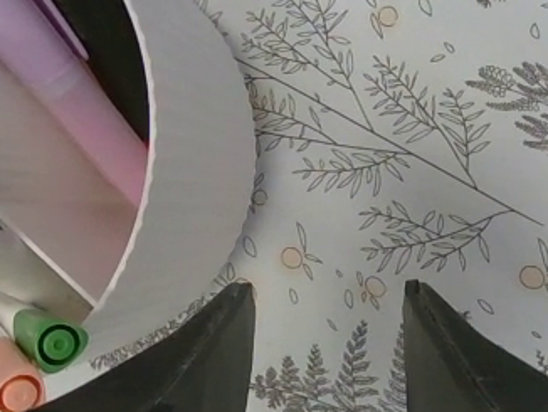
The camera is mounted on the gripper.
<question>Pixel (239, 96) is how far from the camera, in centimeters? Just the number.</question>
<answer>22.0</answer>
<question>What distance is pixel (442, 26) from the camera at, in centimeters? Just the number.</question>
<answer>23.3</answer>
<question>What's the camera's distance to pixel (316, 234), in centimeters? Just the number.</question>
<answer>24.9</answer>
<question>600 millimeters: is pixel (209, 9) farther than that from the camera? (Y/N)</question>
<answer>N</answer>
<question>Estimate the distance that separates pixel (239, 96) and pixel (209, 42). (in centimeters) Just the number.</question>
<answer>2.0</answer>
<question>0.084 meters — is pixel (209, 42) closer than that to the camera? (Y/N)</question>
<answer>N</answer>
